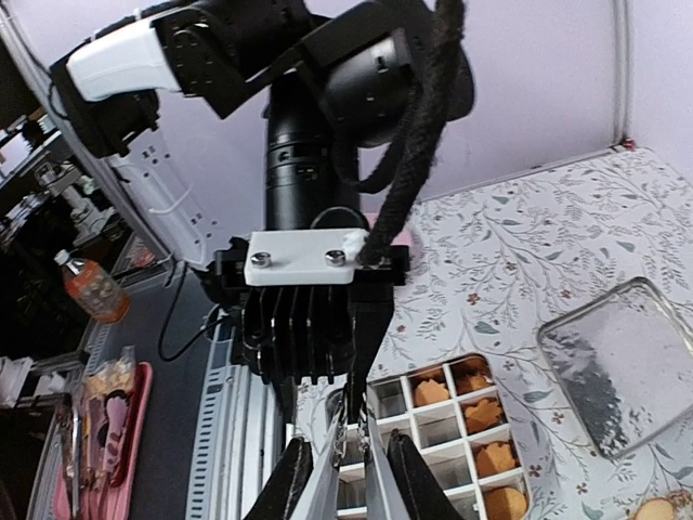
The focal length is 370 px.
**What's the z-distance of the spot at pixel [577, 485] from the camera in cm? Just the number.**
26.6

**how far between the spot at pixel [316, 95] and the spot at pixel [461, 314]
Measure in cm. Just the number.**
36.8

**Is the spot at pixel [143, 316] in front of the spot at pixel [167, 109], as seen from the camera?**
Nope

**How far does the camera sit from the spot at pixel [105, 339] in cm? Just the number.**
69.2

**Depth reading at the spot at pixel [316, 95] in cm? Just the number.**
16.8

